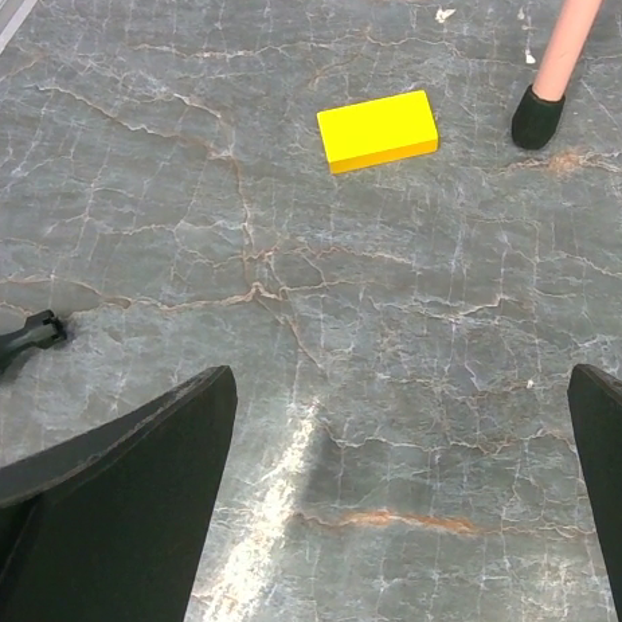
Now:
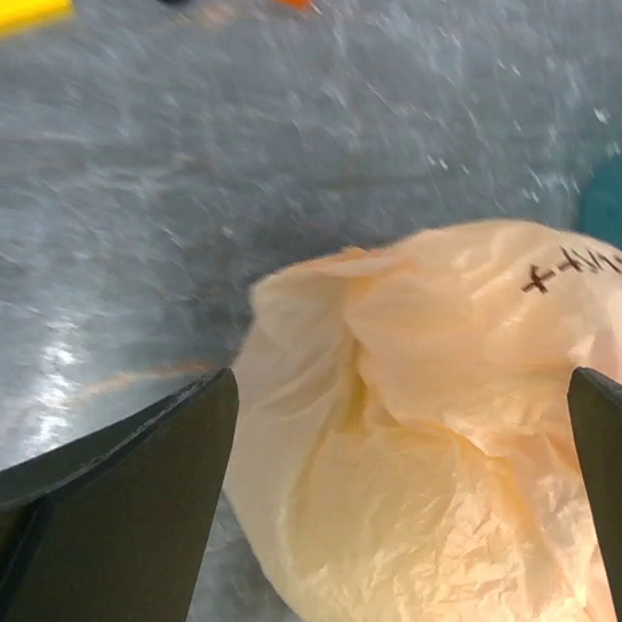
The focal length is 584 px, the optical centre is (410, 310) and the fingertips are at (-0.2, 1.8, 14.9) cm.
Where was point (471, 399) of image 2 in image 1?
out of view
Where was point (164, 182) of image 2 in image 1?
[477, 317]
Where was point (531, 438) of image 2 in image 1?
out of view
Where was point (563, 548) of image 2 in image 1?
out of view
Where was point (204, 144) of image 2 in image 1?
[527, 286]
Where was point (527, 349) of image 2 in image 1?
out of view
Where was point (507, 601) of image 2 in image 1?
out of view
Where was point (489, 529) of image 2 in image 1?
out of view
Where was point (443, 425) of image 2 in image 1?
out of view
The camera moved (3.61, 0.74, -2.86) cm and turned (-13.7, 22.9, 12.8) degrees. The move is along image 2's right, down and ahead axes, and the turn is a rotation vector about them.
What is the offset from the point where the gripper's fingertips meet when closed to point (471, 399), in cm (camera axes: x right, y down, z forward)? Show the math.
Same point in image 1: out of view, so can't triangulate
Estimated depth ≈ 16.2 cm
Right of the camera = (x - centre x) * depth / focal length = (471 - 410) * 16.2 / 584 = 1.7 cm
Down from the camera = (y - centre y) * depth / focal length = (399 - 310) * 16.2 / 584 = 2.5 cm
From the fingertips = (right, down, depth) - fingertips = (1.7, 2.5, 16.2) - (-0.2, 1.8, 14.9) = (1.9, 0.7, 1.3) cm
Is that point where the fingertips would close? maybe
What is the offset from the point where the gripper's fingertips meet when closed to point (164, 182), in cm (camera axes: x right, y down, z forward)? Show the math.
Same point in image 1: (477, 317)
Lens distortion: small
With the camera's turn undone = (477, 317) rotated by (13.7, -22.9, -12.8) degrees = (221, 183)
Shift in x = 221 - 164 = 57 px
Pixels from centre = 221 - 410 = -189 px
Depth = (focal length * move right - pixels from centre * move ahead) / shift = (584 * 3.61 - (-189) * (-2.86)) / 57 = (2108.24 - 540.54) / 57 = 1567.7 / 57 = 27.5 cm
Right of the camera = (x - centre x) * depth / focal length = (164 - 410) * 27.5 / 584 = -11.6 cm
Down from the camera = (y - centre y) * depth / focal length = (182 - 310) * 27.5 / 584 = -6.0 cm
From the fingertips = (right, down, depth) - fingertips = (-11.6, -6.0, 27.5) - (-0.2, 1.8, 14.9) = (-11.4, -7.8, 12.6) cm
Is that point where the fingertips would close? no
